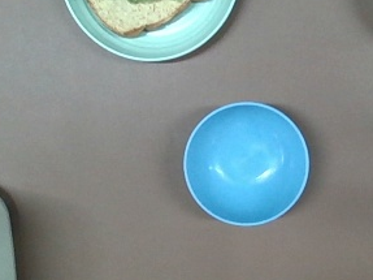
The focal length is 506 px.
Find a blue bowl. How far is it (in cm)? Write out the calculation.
Location: (246, 164)
Endpoints: (183, 163), (309, 163)
Span in pixels = 309 - 183 = 126 px
Real span ~ 13.7 cm
Distance from the camera = focal length * real span / span in pixels = 506 * 13.7 / 126 = 55.0 cm
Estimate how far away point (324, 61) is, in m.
0.577
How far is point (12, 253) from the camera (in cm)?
59.6
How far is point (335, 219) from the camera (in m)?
0.604
